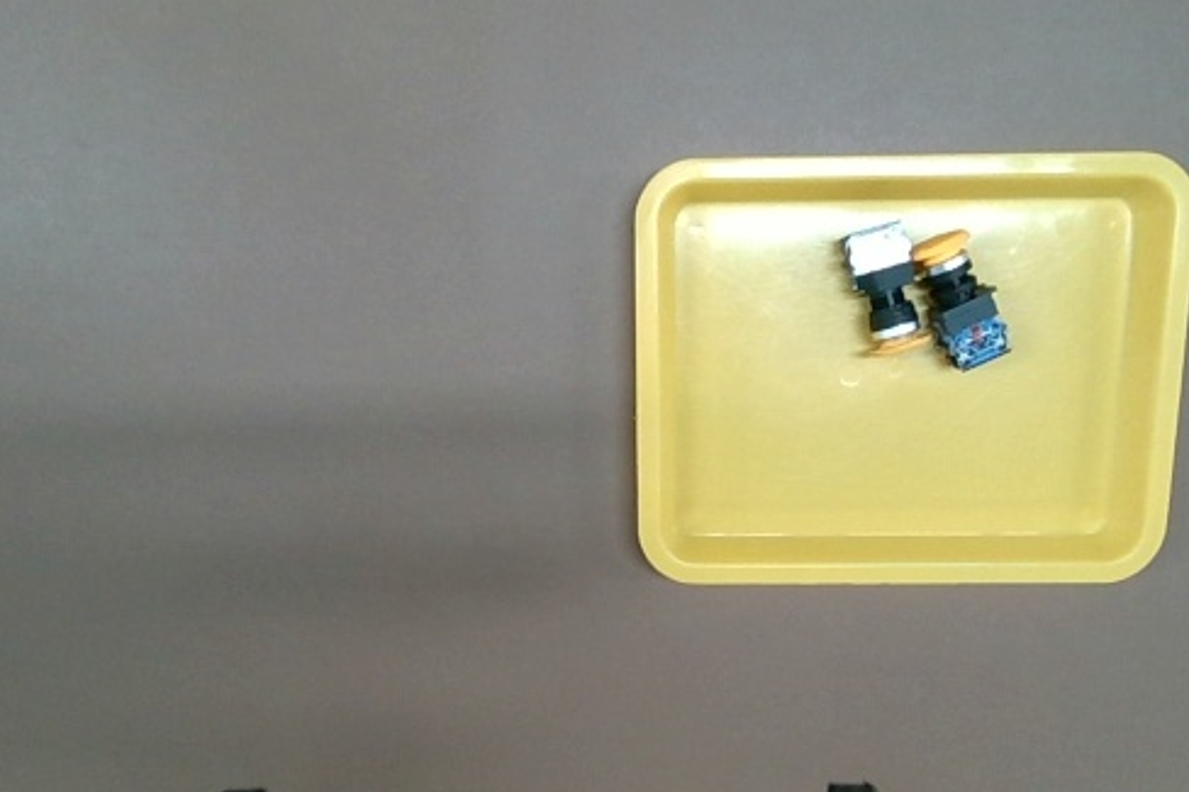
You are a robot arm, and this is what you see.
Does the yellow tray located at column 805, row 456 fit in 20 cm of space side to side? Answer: No
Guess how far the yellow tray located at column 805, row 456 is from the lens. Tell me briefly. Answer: From the lens, the yellow tray located at column 805, row 456 is about 0.617 m away.
